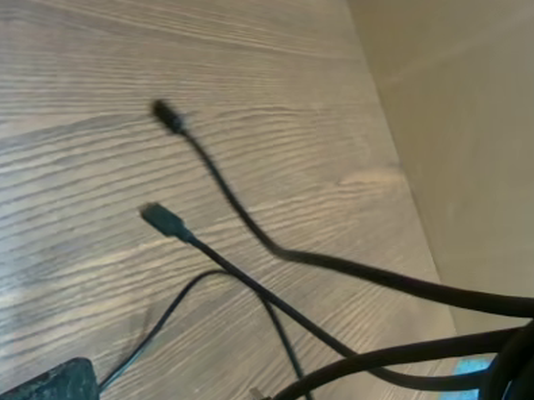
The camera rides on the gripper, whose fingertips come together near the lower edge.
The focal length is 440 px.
Input: What side-to-side motion aligns the claw with the small plug at (158, 216)? Give it in inches.
Output: 6 left
Input: How far is the small plug at (158, 216) in front of your fingers, counting only the gripper's forward direction? Give it in inches.
Output: 12
